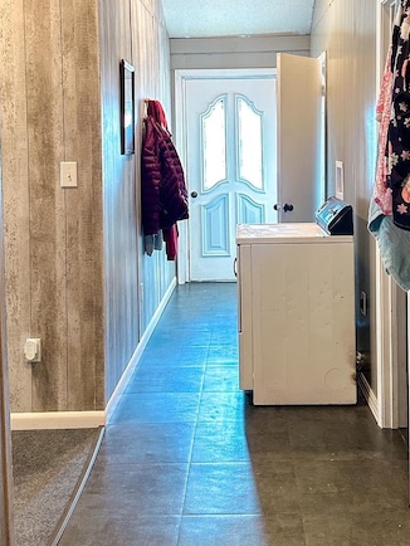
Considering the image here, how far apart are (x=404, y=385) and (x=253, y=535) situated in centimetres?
105

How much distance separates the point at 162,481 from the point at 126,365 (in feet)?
3.60

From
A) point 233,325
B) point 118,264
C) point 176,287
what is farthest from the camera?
point 176,287

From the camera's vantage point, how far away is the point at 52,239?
310cm

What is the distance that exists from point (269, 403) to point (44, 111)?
174 centimetres

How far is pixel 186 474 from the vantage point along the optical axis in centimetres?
274

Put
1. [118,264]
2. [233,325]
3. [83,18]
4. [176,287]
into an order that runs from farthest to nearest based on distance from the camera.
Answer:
1. [176,287]
2. [233,325]
3. [118,264]
4. [83,18]

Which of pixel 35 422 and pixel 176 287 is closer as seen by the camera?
pixel 35 422

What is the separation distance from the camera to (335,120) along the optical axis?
4090 mm

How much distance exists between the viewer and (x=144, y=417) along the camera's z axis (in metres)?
3.31

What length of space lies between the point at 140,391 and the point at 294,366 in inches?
32.8

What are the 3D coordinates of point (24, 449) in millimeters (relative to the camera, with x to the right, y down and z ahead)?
(-752, 729, 3020)

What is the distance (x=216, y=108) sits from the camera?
248 inches

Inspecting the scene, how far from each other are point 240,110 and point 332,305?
3.45 m

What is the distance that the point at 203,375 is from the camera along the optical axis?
152 inches

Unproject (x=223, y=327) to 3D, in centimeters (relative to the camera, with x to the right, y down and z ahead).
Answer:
(13, 37, 483)

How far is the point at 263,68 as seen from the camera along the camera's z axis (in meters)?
6.06

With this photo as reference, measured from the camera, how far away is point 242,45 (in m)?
6.04

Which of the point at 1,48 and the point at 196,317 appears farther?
the point at 196,317

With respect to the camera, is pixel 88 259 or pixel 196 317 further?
pixel 196 317

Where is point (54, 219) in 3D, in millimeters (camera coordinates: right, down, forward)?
(-673, -246, 3087)

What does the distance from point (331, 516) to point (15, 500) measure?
1.14m

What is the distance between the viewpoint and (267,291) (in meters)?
3.30
